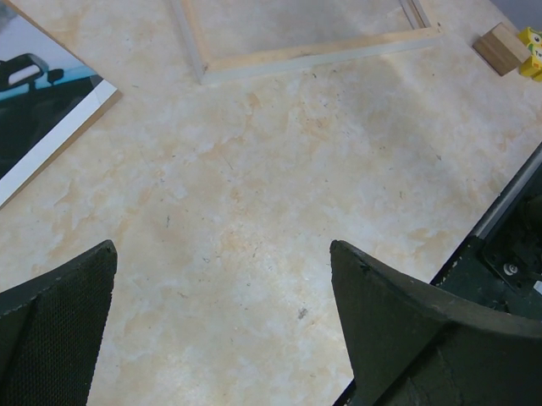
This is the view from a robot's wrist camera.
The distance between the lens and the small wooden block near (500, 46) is 19.0 in.
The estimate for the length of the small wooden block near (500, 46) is 2.4 in.
